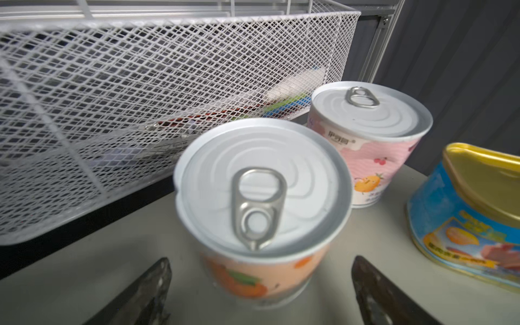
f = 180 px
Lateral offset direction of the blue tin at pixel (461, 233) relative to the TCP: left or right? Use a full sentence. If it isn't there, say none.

To center on the blue tin at pixel (461, 233), the arm must translate right.

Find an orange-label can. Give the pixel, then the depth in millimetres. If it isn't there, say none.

(262, 197), 71 millimetres

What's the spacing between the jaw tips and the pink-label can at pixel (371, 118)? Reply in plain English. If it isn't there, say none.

Straight-line range from the fingertips to the pink-label can at pixel (371, 118): 110 millimetres.

